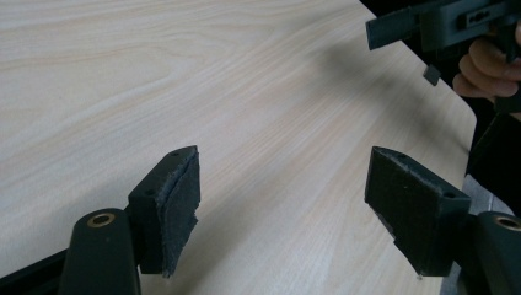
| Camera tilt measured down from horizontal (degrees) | 51 |
